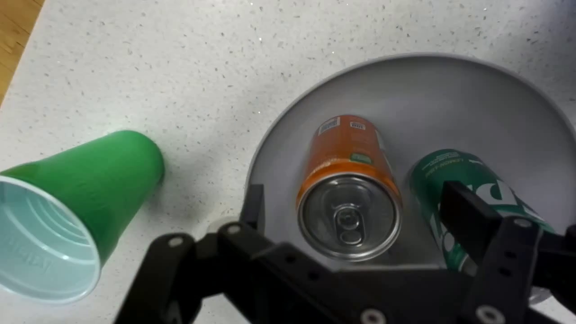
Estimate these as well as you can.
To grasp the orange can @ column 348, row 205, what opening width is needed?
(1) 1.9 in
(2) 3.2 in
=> 1
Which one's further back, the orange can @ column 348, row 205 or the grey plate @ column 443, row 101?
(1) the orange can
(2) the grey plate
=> 2
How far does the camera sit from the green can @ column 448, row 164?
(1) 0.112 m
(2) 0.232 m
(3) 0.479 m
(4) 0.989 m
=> 2
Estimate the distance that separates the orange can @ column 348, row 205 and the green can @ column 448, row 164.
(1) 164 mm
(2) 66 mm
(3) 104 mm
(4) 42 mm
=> 3
